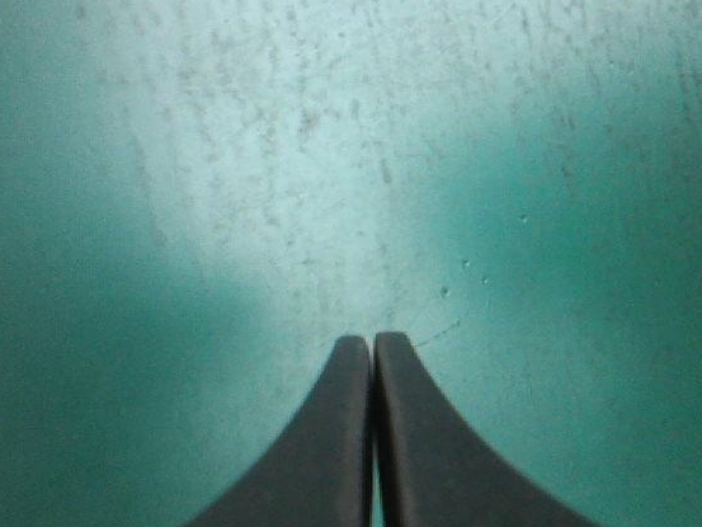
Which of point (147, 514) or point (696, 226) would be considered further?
point (696, 226)

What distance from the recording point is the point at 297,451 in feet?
0.265

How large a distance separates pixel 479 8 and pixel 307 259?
0.116 m

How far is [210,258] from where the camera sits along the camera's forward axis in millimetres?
207

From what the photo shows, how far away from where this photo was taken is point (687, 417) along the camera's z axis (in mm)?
268

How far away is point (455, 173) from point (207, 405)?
4.67 inches

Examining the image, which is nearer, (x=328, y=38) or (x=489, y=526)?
(x=489, y=526)

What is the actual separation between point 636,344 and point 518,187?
84mm

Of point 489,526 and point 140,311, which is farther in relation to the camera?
point 140,311

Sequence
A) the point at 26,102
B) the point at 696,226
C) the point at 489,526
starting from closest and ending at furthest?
1. the point at 489,526
2. the point at 26,102
3. the point at 696,226

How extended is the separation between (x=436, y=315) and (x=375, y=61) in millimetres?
95

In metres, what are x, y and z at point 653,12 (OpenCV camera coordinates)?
(0.126, -0.105, 0.256)

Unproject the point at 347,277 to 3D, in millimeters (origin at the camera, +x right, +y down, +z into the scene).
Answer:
(-1, 5, 221)

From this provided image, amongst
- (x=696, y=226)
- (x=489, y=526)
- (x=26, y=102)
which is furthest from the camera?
(x=696, y=226)

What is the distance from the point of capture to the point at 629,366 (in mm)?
258

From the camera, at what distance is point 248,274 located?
21.1 centimetres

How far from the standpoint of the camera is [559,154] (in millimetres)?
245

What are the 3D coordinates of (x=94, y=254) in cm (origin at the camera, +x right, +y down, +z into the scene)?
(-7.9, -0.3, 19.7)

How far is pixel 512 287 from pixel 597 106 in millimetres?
83

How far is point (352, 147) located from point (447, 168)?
0.123 feet

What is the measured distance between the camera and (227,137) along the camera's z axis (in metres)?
0.207

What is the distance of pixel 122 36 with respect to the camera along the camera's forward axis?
196 mm

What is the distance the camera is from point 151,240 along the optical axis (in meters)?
0.201
